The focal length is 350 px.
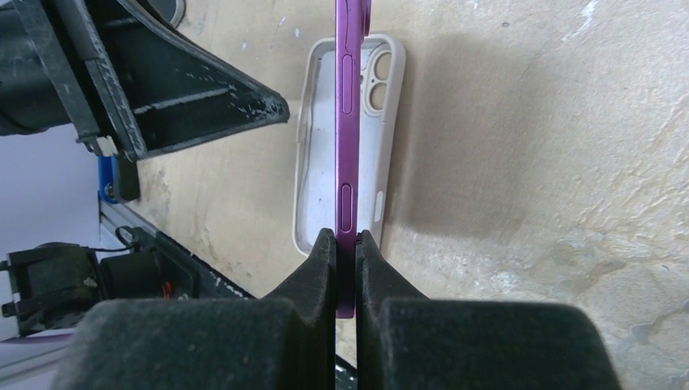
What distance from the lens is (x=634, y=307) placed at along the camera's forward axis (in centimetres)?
14.2

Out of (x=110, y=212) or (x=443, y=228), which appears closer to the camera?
(x=443, y=228)

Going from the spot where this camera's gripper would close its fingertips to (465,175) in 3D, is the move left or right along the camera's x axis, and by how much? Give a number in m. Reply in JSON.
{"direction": "right", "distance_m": 0.061}

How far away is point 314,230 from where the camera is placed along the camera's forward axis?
26.6 centimetres

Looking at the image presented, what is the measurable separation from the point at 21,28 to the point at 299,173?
16.6 cm

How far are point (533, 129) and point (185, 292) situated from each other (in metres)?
0.399

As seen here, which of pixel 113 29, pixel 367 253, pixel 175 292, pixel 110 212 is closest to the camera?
pixel 367 253

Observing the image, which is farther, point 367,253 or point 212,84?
point 212,84

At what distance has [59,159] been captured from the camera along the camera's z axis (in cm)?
58.2

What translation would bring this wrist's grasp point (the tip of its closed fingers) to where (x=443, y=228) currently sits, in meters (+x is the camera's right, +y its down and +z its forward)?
(0.053, 0.000, 0.046)

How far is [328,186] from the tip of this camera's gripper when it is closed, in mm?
106

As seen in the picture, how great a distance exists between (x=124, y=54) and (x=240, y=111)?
0.197 feet

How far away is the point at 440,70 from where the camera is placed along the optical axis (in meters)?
0.188

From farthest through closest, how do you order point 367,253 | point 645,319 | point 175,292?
point 175,292 > point 645,319 > point 367,253

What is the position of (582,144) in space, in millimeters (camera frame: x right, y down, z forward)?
(99, -24, 149)

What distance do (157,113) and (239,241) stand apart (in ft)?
0.589

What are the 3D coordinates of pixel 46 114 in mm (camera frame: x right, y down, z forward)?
(-154, -44, 176)

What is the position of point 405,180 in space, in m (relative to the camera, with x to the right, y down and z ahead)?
(0.032, -0.012, 0.210)

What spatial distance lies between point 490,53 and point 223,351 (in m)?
0.181

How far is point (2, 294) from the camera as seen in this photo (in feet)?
1.084

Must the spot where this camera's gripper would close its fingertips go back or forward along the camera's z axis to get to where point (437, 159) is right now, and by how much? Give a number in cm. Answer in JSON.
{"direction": "forward", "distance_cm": 4.4}

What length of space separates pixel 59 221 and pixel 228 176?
475 millimetres

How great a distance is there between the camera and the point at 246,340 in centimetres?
3.2

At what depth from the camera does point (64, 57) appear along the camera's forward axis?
15.6 centimetres

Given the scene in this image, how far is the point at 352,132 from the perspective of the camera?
0.370ft

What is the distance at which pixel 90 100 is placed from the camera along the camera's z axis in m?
0.166

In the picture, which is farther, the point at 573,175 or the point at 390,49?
the point at 390,49
